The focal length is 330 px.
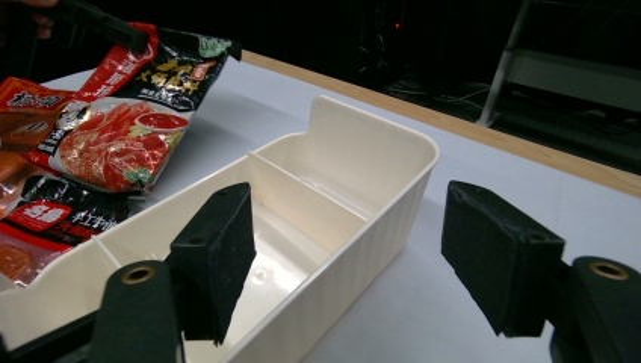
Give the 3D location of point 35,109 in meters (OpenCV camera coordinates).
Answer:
(-0.371, -0.094, 0.426)

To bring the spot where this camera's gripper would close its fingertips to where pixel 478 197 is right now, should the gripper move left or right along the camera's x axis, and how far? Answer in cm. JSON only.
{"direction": "right", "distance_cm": 3.2}

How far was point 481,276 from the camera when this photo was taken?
0.256 ft

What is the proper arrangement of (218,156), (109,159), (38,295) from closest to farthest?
(38,295) → (109,159) → (218,156)

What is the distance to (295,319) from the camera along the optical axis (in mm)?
149

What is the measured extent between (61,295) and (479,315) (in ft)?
0.879

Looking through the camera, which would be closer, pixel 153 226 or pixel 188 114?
pixel 153 226

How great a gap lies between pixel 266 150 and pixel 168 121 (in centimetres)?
11.3

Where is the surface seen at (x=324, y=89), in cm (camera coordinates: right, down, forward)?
(0.7, -13.7, 49.4)

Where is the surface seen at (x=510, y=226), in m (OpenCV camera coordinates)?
(0.040, 0.009, 0.069)

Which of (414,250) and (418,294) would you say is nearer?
(418,294)

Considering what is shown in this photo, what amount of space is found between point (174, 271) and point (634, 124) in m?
2.212

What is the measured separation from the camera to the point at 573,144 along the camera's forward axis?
5.052 ft

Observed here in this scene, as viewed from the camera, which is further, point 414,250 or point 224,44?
point 224,44

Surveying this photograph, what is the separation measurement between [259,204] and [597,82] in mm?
1605

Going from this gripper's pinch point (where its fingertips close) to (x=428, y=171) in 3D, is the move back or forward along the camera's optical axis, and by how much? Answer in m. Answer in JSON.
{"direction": "forward", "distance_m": 0.090}

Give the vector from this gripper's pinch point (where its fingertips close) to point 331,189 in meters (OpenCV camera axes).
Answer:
(0.003, 0.001, 0.202)

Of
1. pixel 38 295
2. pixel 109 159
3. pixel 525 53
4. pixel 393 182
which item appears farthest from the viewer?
pixel 525 53

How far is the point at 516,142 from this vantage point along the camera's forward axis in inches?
16.06

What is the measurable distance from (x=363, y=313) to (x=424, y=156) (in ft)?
0.382

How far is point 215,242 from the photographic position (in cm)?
7.0

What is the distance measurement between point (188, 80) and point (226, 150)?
83 mm

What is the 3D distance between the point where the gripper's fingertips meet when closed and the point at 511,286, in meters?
0.057

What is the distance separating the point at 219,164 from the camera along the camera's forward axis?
35.7 centimetres

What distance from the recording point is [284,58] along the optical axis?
168.3cm

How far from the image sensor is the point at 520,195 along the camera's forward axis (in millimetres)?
317

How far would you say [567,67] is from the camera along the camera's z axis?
134.7cm
